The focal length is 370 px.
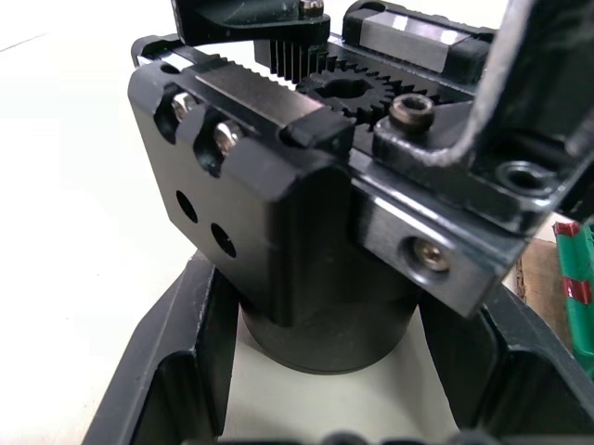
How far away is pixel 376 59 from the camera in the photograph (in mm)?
71

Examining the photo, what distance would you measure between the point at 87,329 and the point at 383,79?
0.09m

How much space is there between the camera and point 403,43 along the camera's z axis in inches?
2.75

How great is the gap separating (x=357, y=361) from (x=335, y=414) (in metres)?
0.01

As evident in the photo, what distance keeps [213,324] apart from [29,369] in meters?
0.05

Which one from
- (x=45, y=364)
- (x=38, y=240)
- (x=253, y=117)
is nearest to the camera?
(x=253, y=117)

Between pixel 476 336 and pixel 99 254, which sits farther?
pixel 99 254

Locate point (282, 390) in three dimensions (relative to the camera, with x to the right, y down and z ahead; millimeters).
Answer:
(-3, 39, 84)

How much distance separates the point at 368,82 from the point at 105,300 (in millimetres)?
86

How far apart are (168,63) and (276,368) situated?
2.74 inches

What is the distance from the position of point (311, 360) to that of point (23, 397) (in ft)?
0.21

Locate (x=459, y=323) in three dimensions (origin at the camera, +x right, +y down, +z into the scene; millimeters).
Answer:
(31, 20, 69)

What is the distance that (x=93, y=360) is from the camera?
8.6 cm

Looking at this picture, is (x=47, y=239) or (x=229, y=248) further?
(x=47, y=239)

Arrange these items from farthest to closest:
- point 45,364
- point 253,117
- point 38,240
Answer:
1. point 38,240
2. point 45,364
3. point 253,117

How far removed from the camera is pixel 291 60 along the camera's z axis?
79mm

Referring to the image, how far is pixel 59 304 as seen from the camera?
0.317 ft

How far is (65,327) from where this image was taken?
0.302ft

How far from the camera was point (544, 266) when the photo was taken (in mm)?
107

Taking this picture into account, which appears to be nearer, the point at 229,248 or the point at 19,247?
the point at 229,248

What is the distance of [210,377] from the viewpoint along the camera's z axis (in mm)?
62

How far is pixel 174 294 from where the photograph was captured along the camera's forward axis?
0.217 feet

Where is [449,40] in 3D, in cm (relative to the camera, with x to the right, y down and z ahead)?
(2.9, -3.4, 6.9)
